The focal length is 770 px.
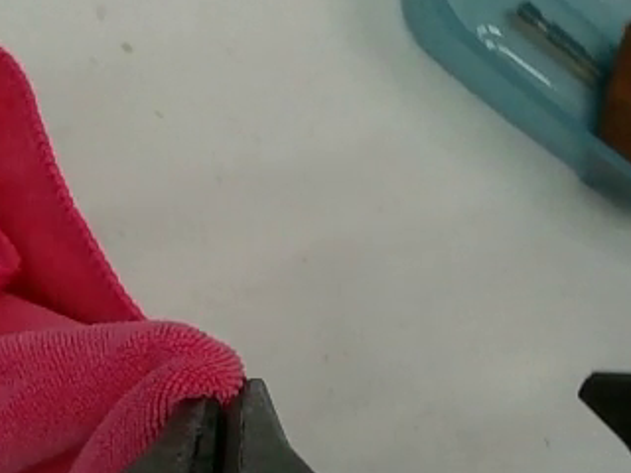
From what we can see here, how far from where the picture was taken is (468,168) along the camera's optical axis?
1.933 feet

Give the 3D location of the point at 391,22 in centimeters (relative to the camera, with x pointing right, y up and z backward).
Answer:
(5.7, 16.2, -59.3)

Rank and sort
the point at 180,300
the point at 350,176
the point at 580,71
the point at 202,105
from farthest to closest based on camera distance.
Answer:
the point at 580,71
the point at 350,176
the point at 202,105
the point at 180,300

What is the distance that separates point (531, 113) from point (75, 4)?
340 mm

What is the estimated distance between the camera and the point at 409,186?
557 mm

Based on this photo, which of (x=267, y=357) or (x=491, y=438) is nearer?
(x=267, y=357)

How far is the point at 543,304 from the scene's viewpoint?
58.8 centimetres

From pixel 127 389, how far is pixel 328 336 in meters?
0.360

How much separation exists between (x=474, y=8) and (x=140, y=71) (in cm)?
29.6

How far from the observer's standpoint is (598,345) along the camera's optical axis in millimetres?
605

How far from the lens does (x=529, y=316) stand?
0.579 meters

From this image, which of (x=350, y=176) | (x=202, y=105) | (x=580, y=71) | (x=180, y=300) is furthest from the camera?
(x=580, y=71)

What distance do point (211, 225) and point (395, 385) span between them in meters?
0.160

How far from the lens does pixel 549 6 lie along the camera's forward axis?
0.680 meters

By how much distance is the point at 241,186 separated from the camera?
0.491 meters

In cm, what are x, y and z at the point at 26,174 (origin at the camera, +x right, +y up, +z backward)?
(-7.9, 1.7, -20.5)

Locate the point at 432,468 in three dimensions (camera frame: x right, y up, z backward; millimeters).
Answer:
(76, -152, -502)

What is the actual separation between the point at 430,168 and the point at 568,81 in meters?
0.180

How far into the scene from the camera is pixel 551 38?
658 mm

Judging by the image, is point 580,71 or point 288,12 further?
point 580,71

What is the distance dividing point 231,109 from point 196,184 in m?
0.061

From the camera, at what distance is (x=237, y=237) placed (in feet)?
1.574

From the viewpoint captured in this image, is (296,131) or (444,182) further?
(444,182)
